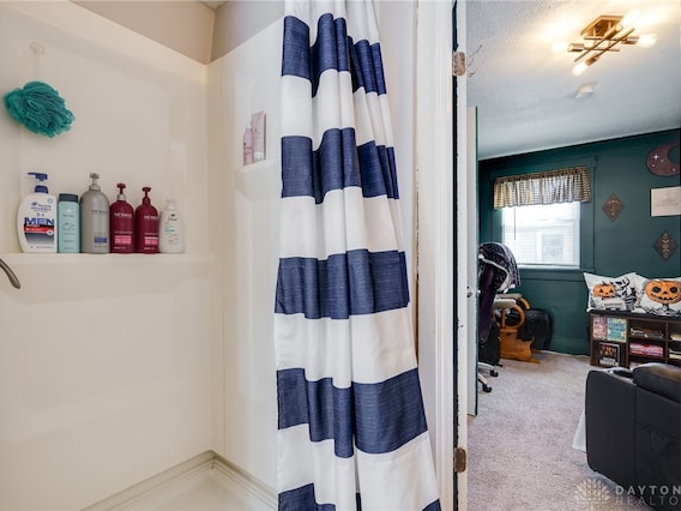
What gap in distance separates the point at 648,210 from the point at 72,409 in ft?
16.8

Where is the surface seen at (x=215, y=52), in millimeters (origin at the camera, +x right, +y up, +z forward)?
(-577, 931, 1576)

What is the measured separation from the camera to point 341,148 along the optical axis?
3.29 feet

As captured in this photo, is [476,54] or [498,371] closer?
[476,54]

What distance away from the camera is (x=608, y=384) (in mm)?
1824

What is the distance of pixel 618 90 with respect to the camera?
2.97m

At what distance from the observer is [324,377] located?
1.04m

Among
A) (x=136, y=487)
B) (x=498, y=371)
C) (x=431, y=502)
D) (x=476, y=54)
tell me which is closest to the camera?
(x=431, y=502)

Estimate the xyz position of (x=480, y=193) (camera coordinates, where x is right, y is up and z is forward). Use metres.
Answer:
(1.98, 0.88, 5.11)

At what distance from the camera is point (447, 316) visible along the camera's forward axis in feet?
3.89

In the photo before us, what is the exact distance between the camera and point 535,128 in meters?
3.85

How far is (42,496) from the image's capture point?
1.10 meters

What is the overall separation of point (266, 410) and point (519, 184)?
15.1 feet

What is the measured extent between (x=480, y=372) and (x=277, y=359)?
3079 mm

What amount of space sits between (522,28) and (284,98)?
73.6 inches

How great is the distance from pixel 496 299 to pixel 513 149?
1.92 meters

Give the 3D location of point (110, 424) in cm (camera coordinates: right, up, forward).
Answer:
(-86, -63, 126)

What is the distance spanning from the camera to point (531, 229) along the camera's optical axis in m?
4.80

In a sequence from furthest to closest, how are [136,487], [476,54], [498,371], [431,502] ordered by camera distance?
1. [498,371]
2. [476,54]
3. [136,487]
4. [431,502]

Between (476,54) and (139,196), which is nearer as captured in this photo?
(139,196)

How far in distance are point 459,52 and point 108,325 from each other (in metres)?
1.60

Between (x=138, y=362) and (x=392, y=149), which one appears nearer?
(x=392, y=149)

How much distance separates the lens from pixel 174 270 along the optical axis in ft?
4.72
